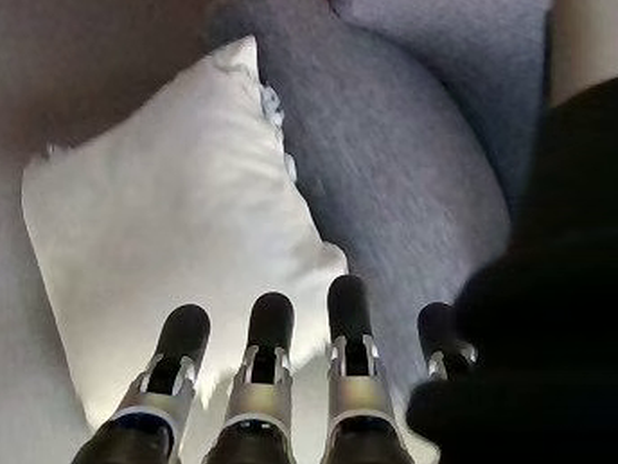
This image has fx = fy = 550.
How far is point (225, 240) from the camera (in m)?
0.631
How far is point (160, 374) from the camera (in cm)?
11.5
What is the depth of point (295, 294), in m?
0.614
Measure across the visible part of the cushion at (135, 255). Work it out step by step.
True span ≈ 35.2 cm
Opposite edges: (47, 291), (298, 190)
Span in the image = √((298 − 47)² + (291 − 190)²) = 271 px
